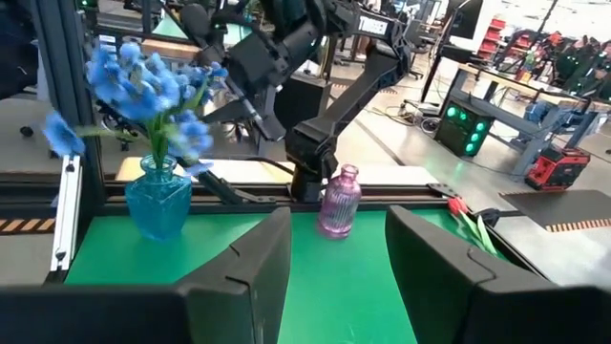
**I'm wondering how far the point at x=547, y=218 is from the blue vase seen at x=157, y=206.
A) 6.9 feet B) 9.7 feet**
B)

**Between the point at x=266, y=182 and the point at x=589, y=273, which is at greater depth?
A) the point at x=266, y=182 B) the point at x=589, y=273**
B)

**Is it the case that the point at x=421, y=301 is closer to the camera than the blue vase seen at x=157, y=206?
A) No B) Yes**
B)

**What's the camera depth reading for the point at x=398, y=150?
A) 2.8 feet B) 5.4 feet C) 10.2 feet D) 1.5 feet**
C)

**Roughly how far is the point at x=398, y=150 from the point at x=589, y=273 in the actual scene?
A) 3.8 feet B) 5.5 feet**
B)

**Measure how far the point at x=77, y=18 and the point at x=266, y=182 are from each other.
A) 2.5 feet B) 1.2 feet**
B)

**The point at x=547, y=218 is less than 16 feet from camera, true?
A) No B) Yes**
B)

